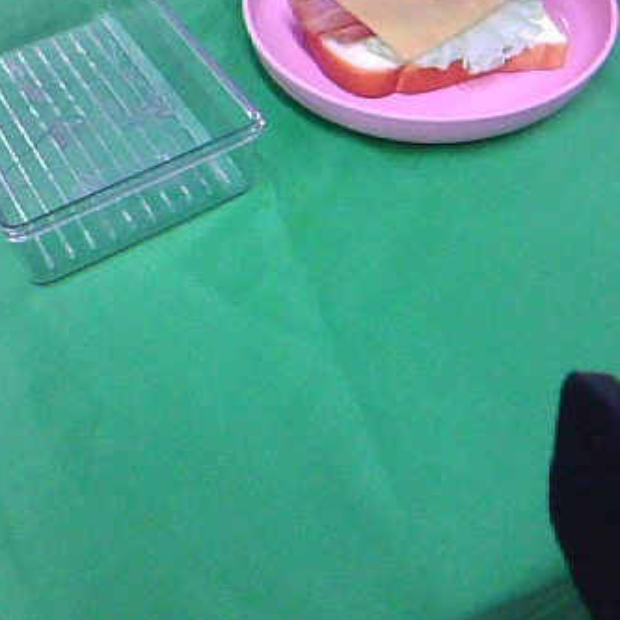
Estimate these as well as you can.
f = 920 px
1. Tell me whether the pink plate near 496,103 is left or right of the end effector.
right
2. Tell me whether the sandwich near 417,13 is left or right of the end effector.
right
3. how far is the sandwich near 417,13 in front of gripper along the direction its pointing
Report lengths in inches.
16.3in
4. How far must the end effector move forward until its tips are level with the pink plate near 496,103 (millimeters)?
386mm
